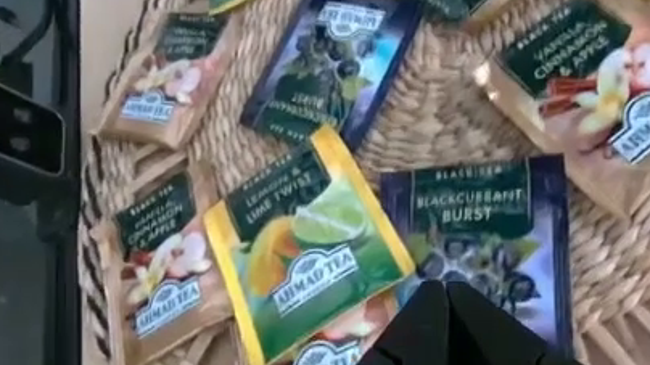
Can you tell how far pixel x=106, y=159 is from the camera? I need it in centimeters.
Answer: 27.1
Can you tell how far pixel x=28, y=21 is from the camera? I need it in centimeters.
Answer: 35.0
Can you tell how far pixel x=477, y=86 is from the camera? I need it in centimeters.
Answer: 19.5
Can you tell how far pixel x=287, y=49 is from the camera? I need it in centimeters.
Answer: 23.9
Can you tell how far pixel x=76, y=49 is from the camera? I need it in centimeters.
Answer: 34.9
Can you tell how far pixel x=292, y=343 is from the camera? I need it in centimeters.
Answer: 17.8
